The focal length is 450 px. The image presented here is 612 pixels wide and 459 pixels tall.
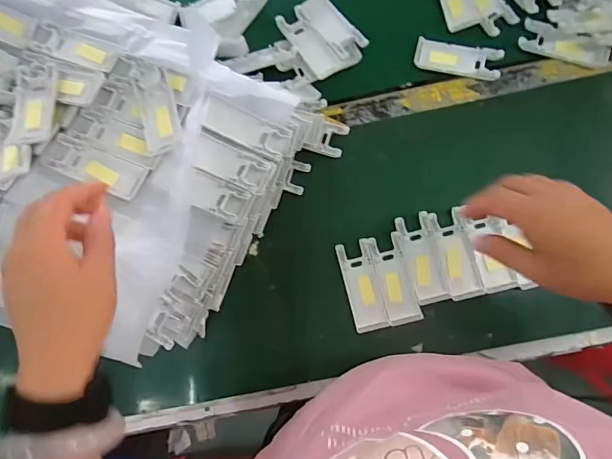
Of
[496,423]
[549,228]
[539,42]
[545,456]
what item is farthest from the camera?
[539,42]

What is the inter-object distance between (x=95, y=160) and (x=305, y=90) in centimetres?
26.8

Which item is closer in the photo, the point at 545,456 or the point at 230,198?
the point at 545,456

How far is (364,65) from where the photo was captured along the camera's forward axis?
58.8 centimetres

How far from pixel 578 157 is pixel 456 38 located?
0.709 ft

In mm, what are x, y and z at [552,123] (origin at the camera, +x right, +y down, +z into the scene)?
(308, -132, 559)

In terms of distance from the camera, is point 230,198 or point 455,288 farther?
point 455,288

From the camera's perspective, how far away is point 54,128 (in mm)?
476

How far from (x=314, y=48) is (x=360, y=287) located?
315 millimetres

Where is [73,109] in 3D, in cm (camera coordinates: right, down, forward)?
(-25.2, -13.1, 48.5)

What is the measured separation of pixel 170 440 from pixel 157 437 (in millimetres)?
44

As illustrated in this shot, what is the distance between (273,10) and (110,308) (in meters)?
0.465

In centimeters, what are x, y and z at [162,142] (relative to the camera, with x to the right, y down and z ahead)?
(-15.0, -9.2, 47.0)

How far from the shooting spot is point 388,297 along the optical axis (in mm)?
534

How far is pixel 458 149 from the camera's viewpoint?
56.3 cm

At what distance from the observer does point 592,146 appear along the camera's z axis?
55.5cm

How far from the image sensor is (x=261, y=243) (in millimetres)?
564

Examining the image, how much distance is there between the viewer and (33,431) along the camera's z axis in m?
0.270

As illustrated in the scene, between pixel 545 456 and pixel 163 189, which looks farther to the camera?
pixel 163 189

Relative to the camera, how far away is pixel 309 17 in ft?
1.943

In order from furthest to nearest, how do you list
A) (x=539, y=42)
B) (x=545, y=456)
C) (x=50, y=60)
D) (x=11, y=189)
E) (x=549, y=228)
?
(x=539, y=42) > (x=50, y=60) > (x=11, y=189) > (x=549, y=228) > (x=545, y=456)

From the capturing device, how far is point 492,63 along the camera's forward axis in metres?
0.573

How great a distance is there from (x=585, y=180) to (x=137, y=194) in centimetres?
52.9
